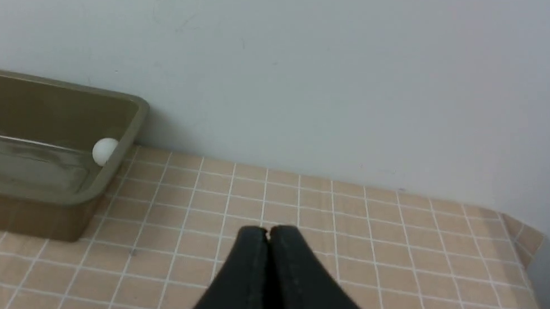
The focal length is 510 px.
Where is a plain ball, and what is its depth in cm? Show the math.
Position in the image: (102, 146)
Endpoints: (95, 162), (110, 138)
Size in pixels = sqrt((110 - 95)^2 + (162 - 138)^2) = 28 px
Actual size ≈ 3.8 cm
Distance = focal length * actual size / size in pixels = 510 * 3.8 / 28 = 69.2 cm
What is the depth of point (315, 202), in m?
0.707
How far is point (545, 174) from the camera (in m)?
0.713
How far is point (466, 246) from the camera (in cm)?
67.5
